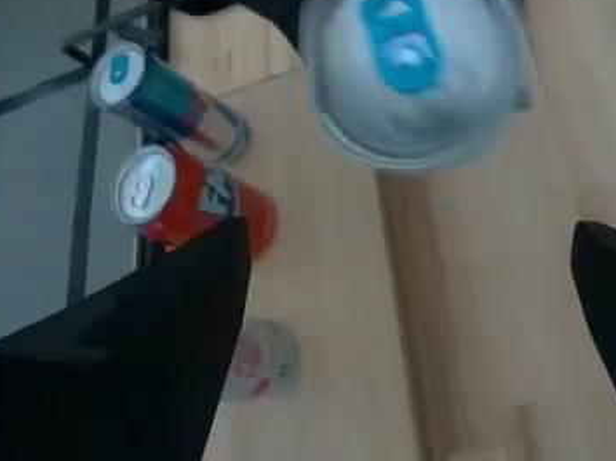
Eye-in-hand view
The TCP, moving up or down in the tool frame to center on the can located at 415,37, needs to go 0.04 m up.
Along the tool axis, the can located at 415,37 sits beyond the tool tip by 0.03 m.
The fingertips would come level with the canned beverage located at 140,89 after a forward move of 0.30 m.
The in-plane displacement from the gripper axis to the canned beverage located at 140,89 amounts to 0.18 m to the left and 0.04 m down.
